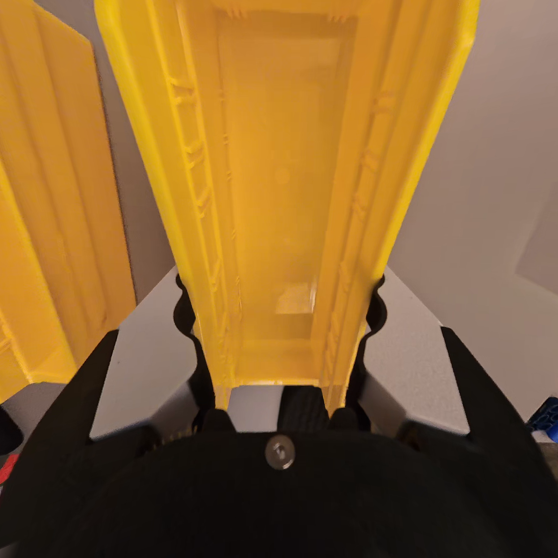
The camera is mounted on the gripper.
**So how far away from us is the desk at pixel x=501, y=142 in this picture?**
around 0.190 m

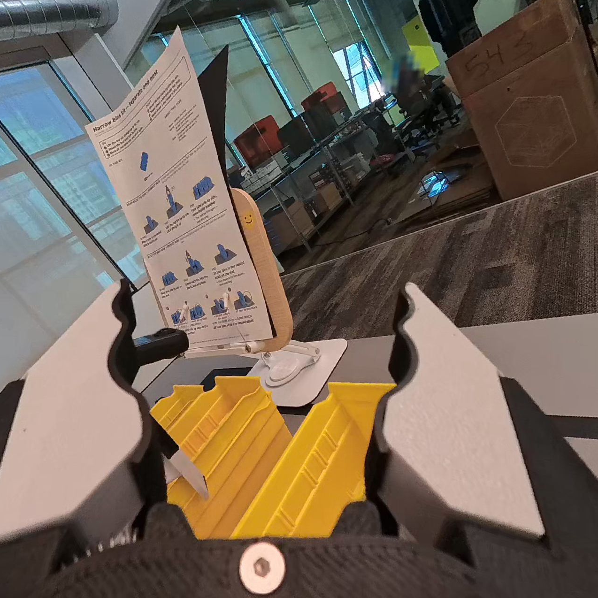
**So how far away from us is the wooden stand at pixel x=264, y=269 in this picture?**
around 0.509 m

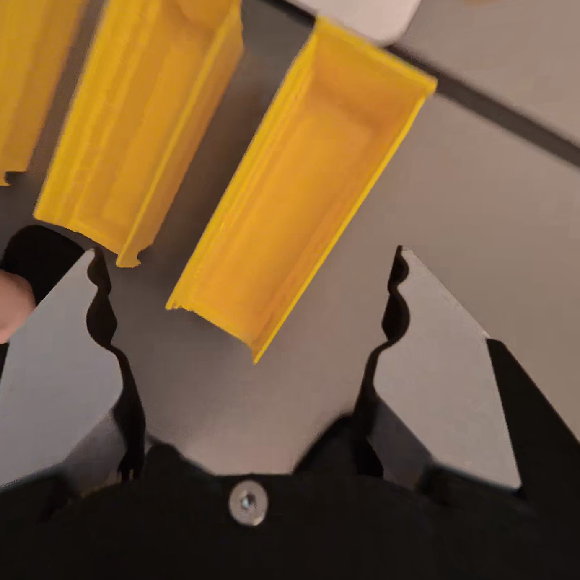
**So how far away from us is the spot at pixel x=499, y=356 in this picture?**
around 0.086 m

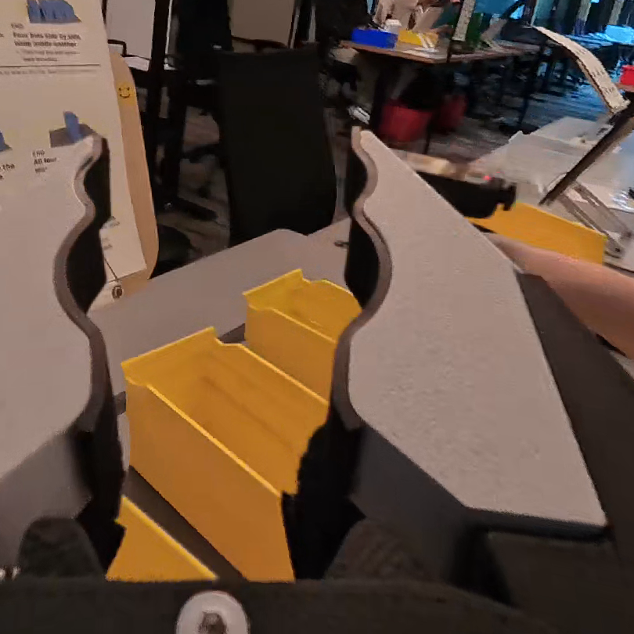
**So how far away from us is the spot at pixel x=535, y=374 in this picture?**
around 0.084 m

